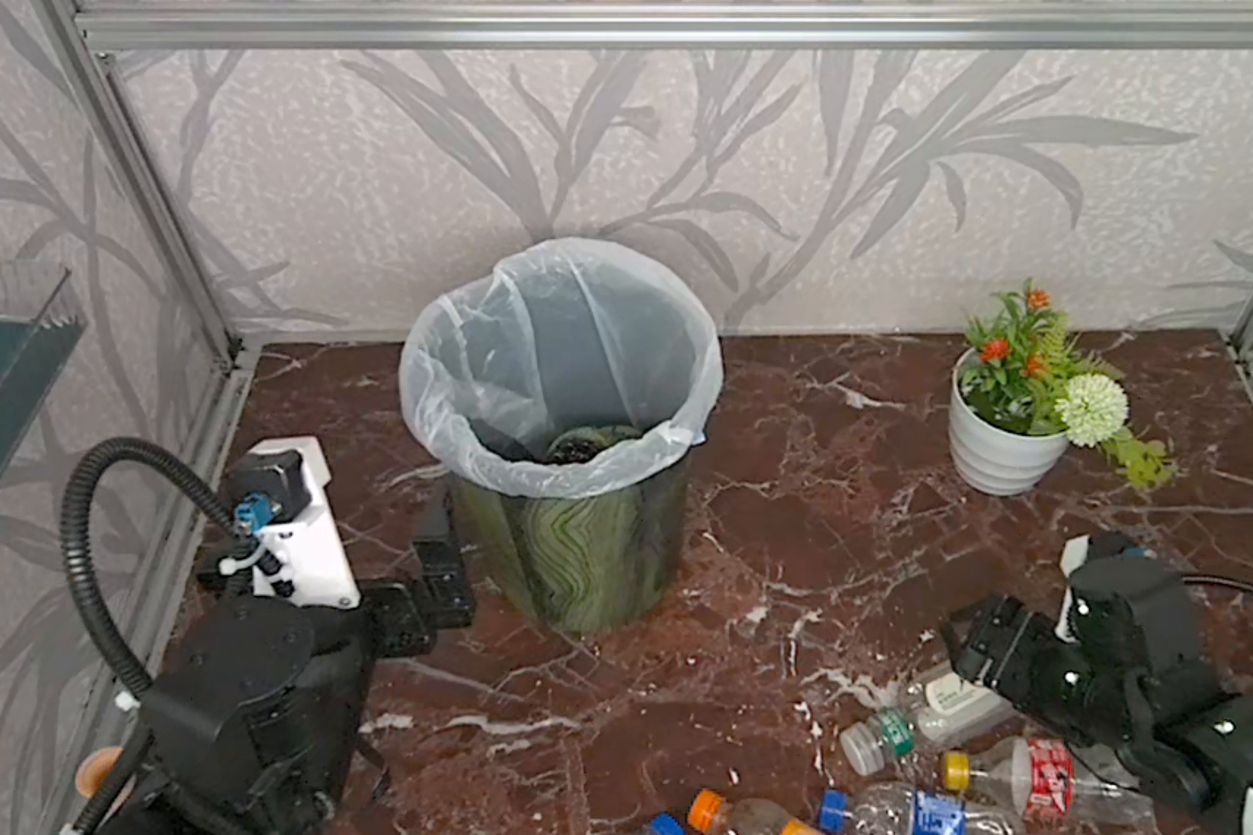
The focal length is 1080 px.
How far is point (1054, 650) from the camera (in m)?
0.749
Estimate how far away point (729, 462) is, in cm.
113.6
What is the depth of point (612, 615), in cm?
97.9
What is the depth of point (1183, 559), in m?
1.045
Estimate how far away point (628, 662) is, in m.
0.978
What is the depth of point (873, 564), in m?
1.045
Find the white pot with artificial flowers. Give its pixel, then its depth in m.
(1026, 386), 0.995 m
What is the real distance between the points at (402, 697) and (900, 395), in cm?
60.3
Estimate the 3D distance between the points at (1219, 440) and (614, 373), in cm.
65.3
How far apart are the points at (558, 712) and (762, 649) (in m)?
0.191
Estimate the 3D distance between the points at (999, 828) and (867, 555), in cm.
29.7
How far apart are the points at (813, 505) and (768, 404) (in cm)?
13.8
